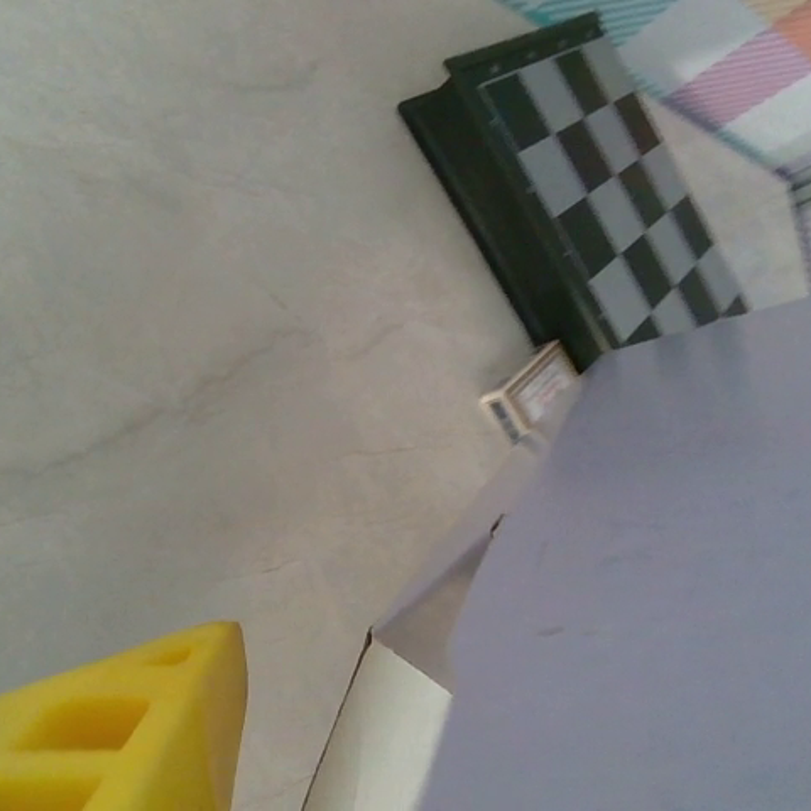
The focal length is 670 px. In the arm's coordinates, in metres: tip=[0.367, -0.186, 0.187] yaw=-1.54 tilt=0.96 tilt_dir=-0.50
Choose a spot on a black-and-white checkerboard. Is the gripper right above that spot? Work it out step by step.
Black-and-white checkerboard: pixel (600, 169)
Where the gripper would land: (80, 645)
Error right in the picture: about 0.250 m
Error up in the picture: about 0.268 m
Picture right, in the arm's axes = (cos(yaw), sin(yaw)) = (cos(-1.54), sin(-1.54)) = (0.031, -1.000)
Picture up, in the arm's axes = (-sin(yaw), cos(yaw)) = (1.000, 0.031)
Move = error right * picture right + error up * picture up = 0.250 * (0.031, -1.000) + 0.268 * (1.000, 0.031) = (0.276, -0.242) m
Goal = tip + move = (0.367, -0.186) + (0.276, -0.242) = (0.643, -0.428) m
Length of the move = sqrt(0.276^2 + (-0.242)^2) = 0.367 m
Lined up (within 0.02 m)? 0.367 >= 0.02, so no
